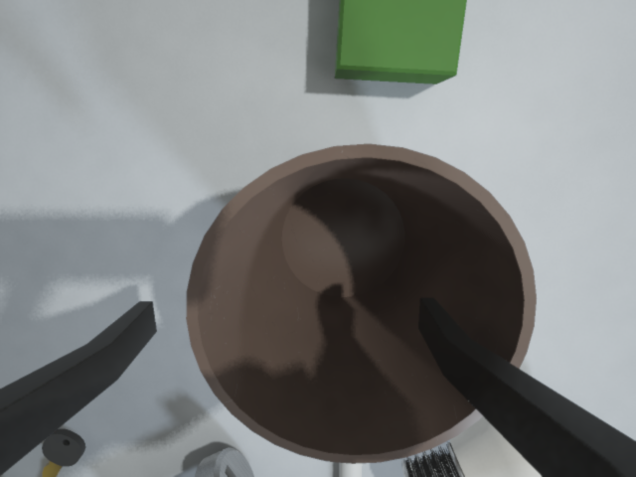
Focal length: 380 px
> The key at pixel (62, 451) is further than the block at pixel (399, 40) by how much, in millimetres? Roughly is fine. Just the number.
75
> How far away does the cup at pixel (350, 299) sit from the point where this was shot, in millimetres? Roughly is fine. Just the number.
177
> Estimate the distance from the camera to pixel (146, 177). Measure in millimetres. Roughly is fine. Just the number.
170
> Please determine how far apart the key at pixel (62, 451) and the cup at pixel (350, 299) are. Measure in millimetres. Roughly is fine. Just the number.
177
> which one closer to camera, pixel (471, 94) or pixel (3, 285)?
pixel (471, 94)
